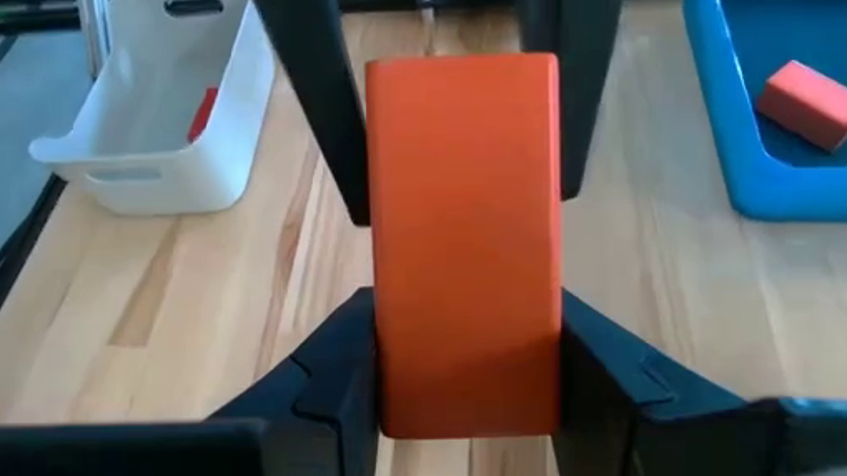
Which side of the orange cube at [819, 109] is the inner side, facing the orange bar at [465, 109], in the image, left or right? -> Left.
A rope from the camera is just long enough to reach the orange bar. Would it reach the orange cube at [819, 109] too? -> No.
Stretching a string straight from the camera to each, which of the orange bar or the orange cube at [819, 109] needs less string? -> The orange bar.
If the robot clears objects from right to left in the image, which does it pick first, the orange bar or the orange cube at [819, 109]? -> The orange cube.
